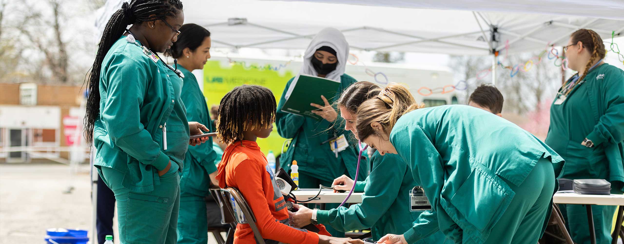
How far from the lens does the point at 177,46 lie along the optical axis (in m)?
3.31

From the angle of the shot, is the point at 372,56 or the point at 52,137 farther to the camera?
the point at 372,56

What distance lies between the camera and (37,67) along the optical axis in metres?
24.9

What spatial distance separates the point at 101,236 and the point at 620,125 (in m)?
4.10

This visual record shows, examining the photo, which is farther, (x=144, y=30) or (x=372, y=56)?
(x=372, y=56)

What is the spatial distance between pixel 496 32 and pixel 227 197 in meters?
4.48

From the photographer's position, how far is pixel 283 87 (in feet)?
23.9

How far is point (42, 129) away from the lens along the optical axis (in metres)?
21.3

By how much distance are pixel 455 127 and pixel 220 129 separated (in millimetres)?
1160

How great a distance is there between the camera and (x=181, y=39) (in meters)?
3.30

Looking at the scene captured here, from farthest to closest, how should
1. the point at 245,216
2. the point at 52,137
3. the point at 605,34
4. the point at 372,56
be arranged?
the point at 372,56 → the point at 52,137 → the point at 605,34 → the point at 245,216

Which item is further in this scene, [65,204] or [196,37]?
[65,204]

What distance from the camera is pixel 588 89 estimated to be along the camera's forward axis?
3824 millimetres

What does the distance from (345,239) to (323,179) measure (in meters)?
1.23

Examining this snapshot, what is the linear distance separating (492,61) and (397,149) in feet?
16.2

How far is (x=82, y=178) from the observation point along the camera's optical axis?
49.0 feet

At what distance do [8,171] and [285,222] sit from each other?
17.3 m

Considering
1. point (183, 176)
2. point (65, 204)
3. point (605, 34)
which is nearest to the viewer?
point (183, 176)

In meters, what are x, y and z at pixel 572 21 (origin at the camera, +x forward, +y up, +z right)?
(4.99, 1.04, 2.68)

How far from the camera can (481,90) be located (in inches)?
151

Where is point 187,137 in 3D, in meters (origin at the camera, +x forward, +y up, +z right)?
(2.28, -0.07, -0.58)

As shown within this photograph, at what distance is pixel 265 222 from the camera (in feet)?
6.81

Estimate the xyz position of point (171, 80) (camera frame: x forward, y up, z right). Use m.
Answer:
(2.27, 0.19, -0.66)
